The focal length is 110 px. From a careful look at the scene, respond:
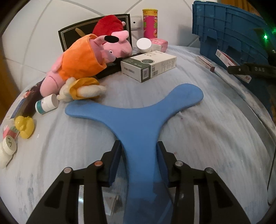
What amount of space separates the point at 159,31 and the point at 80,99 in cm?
56.1

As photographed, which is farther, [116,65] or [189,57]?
[189,57]

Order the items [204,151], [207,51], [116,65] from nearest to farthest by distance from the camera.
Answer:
1. [204,151]
2. [116,65]
3. [207,51]

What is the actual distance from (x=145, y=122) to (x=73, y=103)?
137mm

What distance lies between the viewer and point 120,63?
243 millimetres

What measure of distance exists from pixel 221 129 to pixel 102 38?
269mm

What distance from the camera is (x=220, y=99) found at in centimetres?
17.9

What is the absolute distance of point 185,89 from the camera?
0.177 metres

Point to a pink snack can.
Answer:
(150,24)

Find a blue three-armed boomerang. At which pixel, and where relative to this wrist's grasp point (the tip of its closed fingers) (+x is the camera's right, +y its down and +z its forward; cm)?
(136, 112), offset (-0.1, -4.1, 1.6)

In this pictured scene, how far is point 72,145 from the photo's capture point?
0.431ft

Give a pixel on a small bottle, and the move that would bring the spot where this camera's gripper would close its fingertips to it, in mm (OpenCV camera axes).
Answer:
[46, 104], offset (-194, -61, 33)

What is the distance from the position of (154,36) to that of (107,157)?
495mm

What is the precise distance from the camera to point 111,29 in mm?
237

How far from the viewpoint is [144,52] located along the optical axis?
26.5 centimetres

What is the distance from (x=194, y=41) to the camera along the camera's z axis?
0.508m

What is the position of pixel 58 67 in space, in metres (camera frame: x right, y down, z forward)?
(-0.167, -0.104, 0.161)

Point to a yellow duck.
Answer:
(24,127)

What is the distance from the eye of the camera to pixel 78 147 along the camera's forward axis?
0.428 feet

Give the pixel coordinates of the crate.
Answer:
(224,34)

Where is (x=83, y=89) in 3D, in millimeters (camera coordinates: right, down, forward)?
(-89, -45, 157)

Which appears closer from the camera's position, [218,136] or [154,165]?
[154,165]

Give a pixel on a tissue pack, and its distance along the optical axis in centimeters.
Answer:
(160,43), 29.4 centimeters
